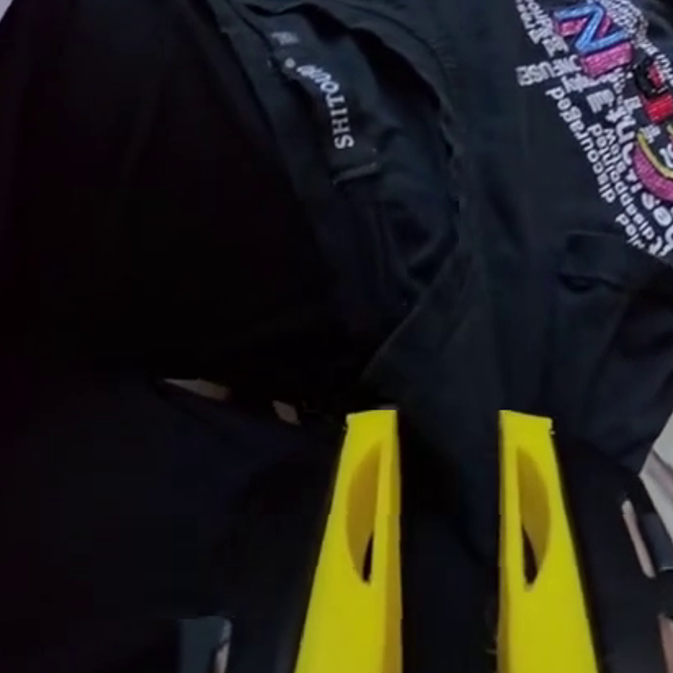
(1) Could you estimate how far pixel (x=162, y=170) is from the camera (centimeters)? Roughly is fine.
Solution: 18 centimeters
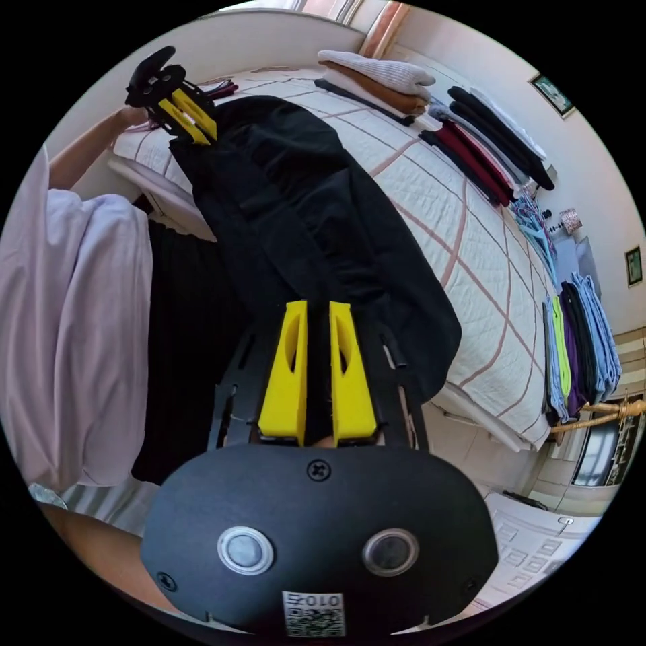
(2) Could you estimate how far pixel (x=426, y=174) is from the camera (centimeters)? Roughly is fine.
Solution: 29 centimeters
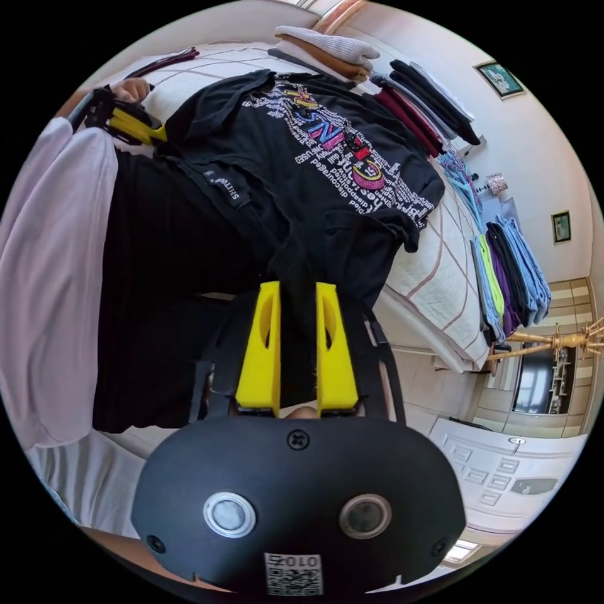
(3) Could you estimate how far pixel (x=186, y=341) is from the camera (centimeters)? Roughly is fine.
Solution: 17 centimeters
